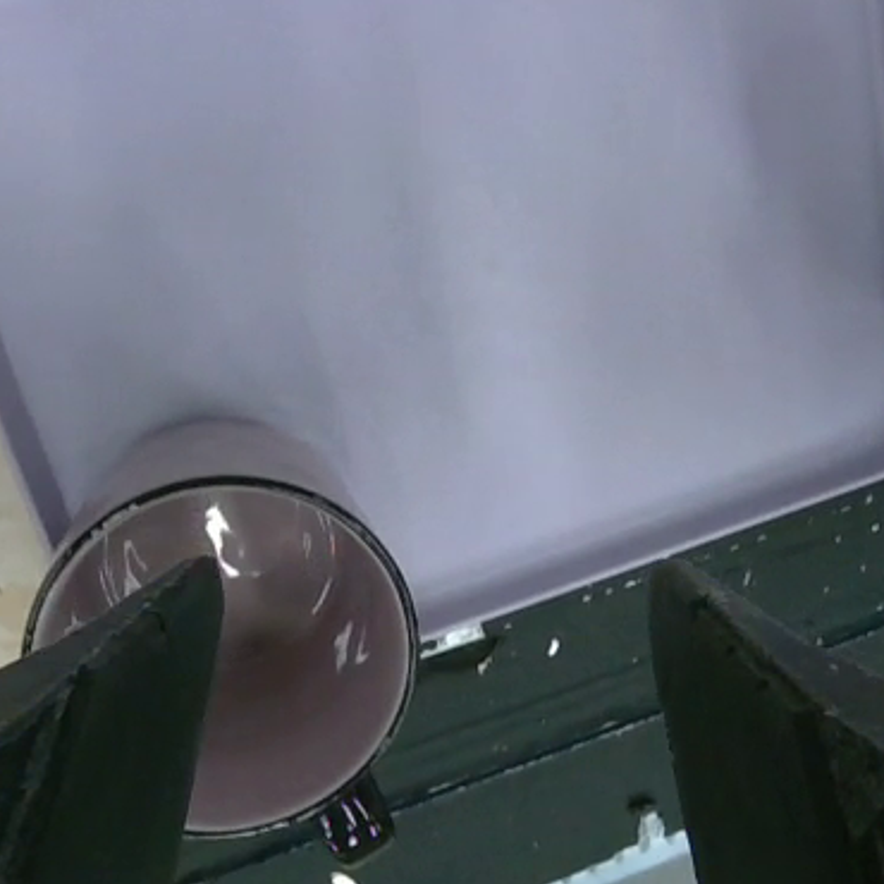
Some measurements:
The Euclidean distance from the gripper fingertips to the mauve cup at (318, 629) is 15 cm.
